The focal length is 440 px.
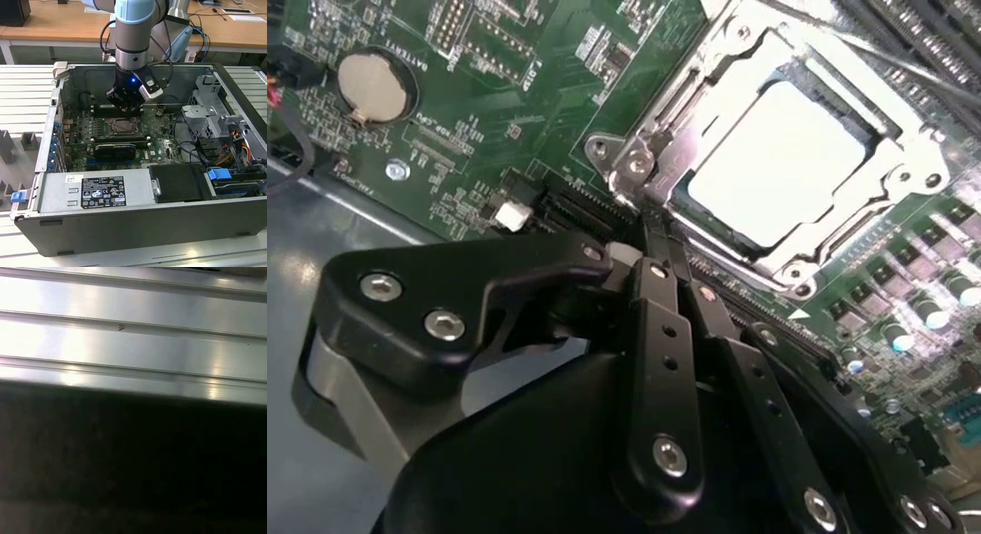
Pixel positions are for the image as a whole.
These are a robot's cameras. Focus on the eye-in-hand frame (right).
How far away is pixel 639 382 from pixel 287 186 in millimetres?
138

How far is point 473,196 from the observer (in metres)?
0.154

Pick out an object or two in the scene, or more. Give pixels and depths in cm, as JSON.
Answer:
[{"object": "coin battery", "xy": [373, 87], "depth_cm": 13.0}, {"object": "cpu cover", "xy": [848, 229], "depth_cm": 15.0}, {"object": "green motherboard", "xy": [491, 68], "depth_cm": 13.1}]

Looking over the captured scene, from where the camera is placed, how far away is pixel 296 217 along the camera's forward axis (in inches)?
5.38

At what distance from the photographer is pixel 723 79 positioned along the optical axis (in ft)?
0.406

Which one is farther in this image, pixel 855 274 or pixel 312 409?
pixel 855 274

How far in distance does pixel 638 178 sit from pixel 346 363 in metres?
0.099

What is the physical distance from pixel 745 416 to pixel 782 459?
0.011 m

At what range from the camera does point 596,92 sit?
0.438 ft

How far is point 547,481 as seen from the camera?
0.193ft

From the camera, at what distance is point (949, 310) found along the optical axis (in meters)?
0.172

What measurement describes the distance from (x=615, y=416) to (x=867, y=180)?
114 mm

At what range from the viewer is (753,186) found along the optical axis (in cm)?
13.9

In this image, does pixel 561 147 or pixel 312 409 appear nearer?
pixel 312 409

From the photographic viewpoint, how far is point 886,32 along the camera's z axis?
12.0 centimetres

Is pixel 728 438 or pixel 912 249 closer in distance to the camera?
pixel 728 438

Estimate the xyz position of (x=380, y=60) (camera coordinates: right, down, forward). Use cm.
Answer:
(-6.9, -5.9, 12.6)

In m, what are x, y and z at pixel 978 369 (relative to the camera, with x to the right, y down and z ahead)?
(0.150, 0.044, 0.185)
